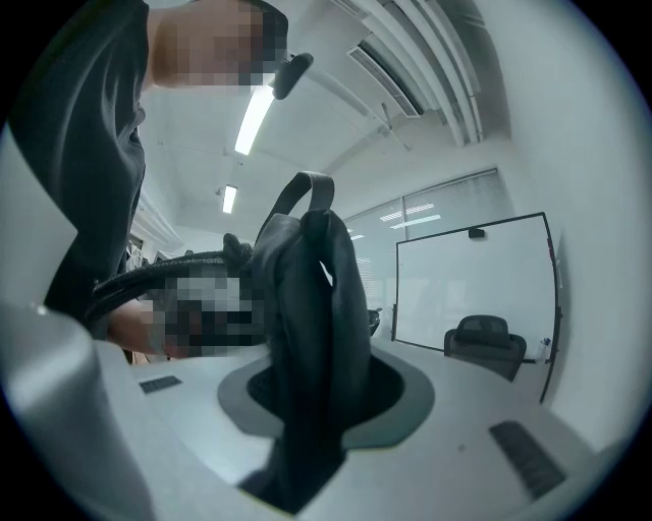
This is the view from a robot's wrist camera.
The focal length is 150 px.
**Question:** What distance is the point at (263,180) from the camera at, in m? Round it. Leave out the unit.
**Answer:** 3.0

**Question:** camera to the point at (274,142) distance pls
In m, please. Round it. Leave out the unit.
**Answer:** 2.1

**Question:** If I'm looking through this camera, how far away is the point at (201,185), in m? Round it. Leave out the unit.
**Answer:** 2.7

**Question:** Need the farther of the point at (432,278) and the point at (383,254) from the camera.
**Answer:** point at (383,254)

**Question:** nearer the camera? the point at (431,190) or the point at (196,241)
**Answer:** point at (431,190)

